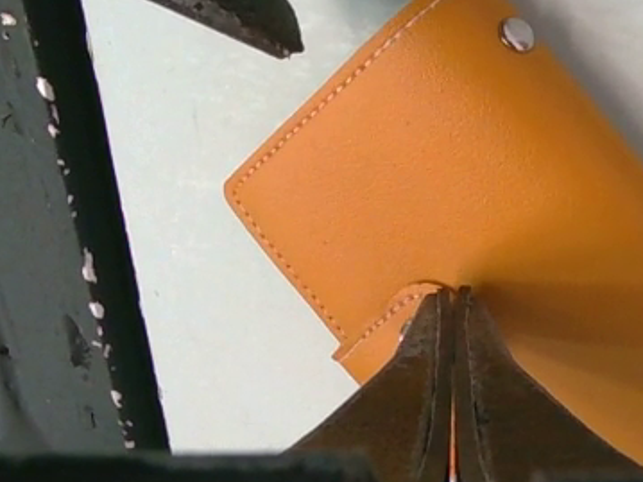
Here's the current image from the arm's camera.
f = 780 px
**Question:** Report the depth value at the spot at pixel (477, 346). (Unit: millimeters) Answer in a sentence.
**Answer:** Its depth is about 109 mm.

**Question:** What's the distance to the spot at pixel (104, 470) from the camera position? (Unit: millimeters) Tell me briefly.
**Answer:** 36 mm, roughly.

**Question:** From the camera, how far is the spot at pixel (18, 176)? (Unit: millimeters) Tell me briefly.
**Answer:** Roughly 226 mm from the viewpoint.

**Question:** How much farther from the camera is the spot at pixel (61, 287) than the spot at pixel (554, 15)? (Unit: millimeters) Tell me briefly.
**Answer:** Around 110 mm, I think.

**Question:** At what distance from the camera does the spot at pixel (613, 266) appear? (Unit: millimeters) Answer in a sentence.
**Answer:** It's about 132 mm away.

